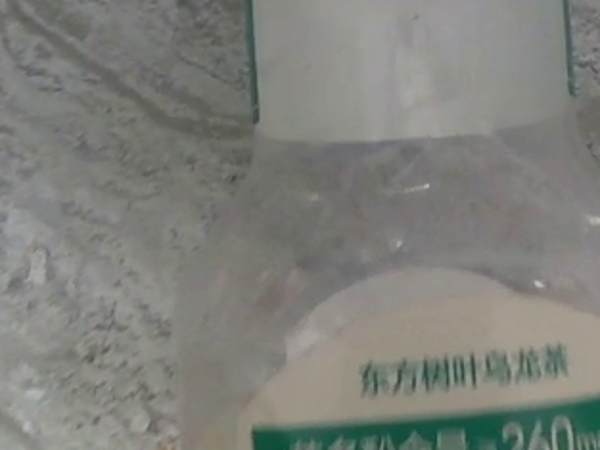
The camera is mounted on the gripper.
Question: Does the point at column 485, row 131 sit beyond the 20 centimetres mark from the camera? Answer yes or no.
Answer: no

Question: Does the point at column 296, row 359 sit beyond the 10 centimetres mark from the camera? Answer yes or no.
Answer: no

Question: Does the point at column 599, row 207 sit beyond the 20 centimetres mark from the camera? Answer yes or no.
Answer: no

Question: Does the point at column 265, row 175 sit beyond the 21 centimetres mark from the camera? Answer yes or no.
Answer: no

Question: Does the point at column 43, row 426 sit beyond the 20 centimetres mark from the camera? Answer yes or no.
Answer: no

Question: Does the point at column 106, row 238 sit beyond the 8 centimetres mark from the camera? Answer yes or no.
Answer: yes

